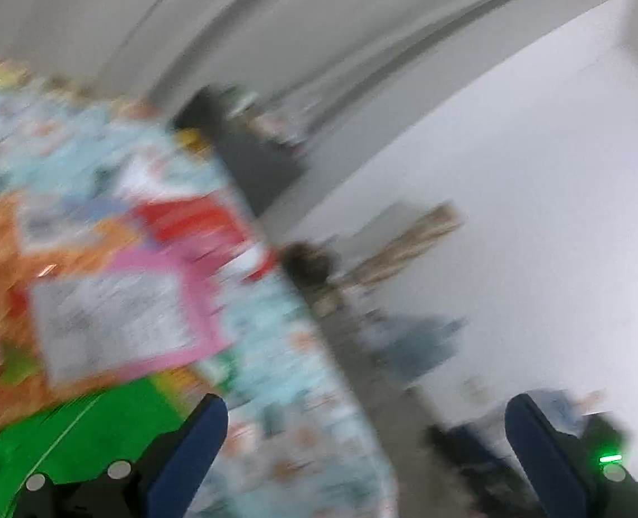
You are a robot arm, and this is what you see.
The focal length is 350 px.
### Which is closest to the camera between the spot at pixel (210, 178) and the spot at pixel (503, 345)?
spot at pixel (210, 178)

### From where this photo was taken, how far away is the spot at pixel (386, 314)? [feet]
6.6

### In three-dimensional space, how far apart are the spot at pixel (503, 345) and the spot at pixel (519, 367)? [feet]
0.5

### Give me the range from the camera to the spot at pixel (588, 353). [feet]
4.7

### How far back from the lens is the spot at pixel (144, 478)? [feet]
0.2

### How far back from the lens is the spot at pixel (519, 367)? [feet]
5.3

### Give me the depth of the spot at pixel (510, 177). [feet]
5.8

